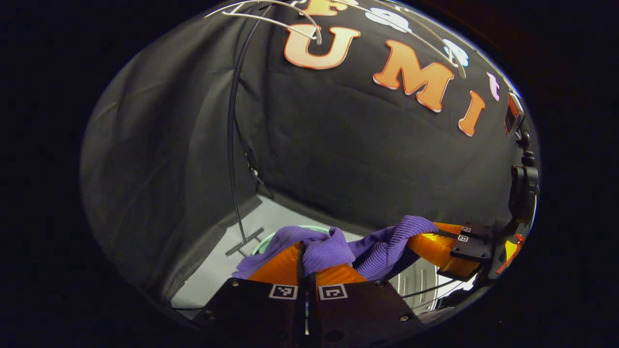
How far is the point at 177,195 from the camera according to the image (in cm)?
53.4

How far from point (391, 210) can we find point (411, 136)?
0.54m

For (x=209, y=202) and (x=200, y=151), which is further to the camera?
(x=209, y=202)

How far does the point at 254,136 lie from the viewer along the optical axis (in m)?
0.80

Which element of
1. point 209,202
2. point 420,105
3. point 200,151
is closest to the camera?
point 420,105

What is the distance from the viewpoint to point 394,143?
1.994 feet

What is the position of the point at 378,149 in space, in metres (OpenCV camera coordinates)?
(0.320, -0.139, 0.648)

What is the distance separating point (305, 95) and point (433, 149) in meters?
0.66

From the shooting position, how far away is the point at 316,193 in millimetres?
916

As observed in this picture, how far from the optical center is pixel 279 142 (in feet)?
2.56

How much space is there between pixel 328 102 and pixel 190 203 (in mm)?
869

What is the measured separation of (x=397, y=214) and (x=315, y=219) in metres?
0.55

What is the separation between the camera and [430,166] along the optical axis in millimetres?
610

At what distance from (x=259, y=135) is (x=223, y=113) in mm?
245

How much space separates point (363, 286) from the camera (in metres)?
0.06

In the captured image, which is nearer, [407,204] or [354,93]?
[354,93]

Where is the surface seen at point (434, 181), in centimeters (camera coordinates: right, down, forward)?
(68.1, 2.9, 64.1)

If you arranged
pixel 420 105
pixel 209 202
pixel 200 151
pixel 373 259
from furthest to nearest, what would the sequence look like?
pixel 209 202 > pixel 200 151 > pixel 420 105 > pixel 373 259

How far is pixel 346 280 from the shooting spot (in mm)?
80

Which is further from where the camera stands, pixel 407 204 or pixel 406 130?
pixel 407 204

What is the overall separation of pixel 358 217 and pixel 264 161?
721 mm

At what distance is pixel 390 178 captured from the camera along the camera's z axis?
71.9cm

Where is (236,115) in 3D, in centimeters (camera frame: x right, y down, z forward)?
(-37.8, -36.0, 68.2)
